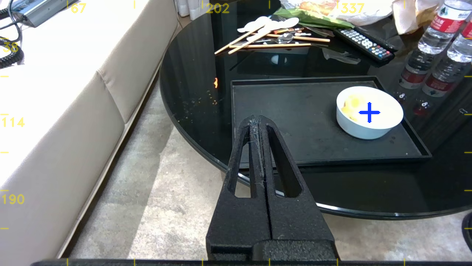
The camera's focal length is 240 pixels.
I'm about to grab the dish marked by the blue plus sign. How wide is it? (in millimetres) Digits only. 124
